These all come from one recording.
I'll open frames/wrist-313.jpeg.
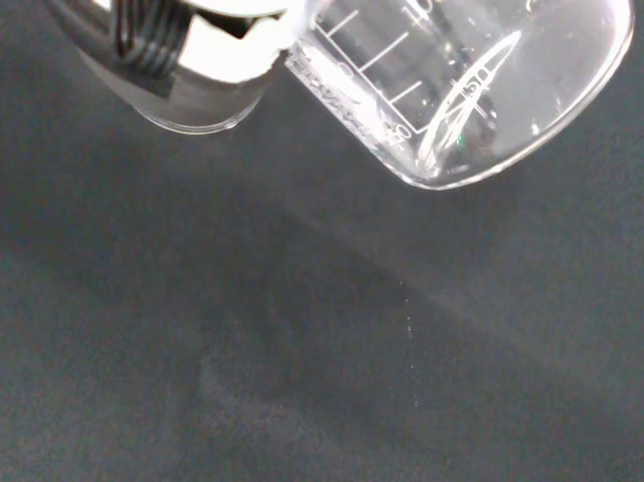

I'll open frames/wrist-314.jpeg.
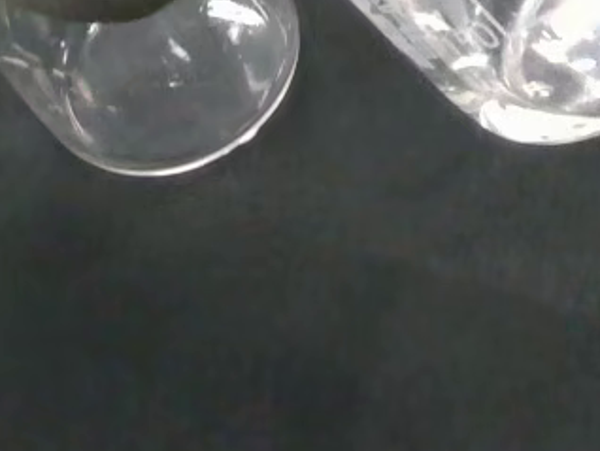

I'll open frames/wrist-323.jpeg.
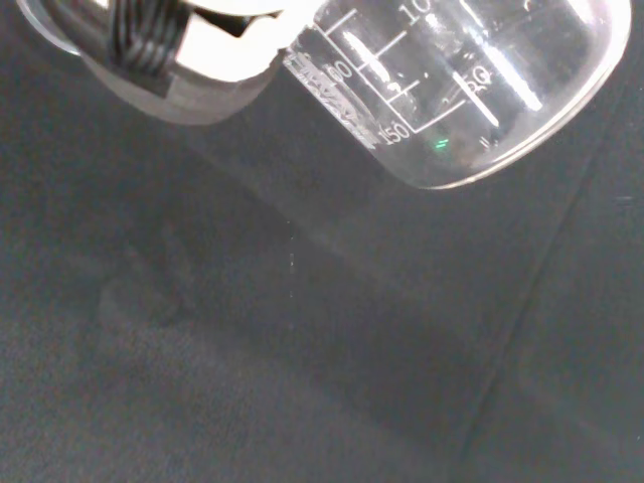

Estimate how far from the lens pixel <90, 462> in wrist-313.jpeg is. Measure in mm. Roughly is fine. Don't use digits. Two hundred twenty-four millimetres
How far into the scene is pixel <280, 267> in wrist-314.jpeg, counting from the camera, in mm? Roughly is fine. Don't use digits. Two hundred forty-two millimetres
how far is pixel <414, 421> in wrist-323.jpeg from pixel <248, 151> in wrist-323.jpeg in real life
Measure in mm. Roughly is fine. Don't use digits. One hundred seventy-six millimetres
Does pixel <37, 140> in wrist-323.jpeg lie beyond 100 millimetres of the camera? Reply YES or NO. YES
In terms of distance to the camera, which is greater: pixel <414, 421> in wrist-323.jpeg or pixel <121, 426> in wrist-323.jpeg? Pixel <414, 421> in wrist-323.jpeg
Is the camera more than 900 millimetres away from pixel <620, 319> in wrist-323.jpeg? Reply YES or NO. NO
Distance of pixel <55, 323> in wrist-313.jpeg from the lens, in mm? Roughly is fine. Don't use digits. Two hundred thirty millimetres
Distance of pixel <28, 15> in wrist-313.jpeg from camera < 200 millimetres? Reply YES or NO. NO
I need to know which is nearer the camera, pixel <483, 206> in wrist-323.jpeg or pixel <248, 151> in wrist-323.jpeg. Pixel <248, 151> in wrist-323.jpeg
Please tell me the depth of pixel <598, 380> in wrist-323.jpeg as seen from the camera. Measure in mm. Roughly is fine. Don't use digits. Four hundred twenty-one millimetres
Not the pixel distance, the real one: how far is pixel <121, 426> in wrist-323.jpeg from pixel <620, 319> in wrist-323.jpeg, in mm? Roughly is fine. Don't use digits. Three hundred thirty-six millimetres
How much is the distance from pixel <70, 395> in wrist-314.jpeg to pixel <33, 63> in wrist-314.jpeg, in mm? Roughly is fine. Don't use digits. Sixty-nine millimetres
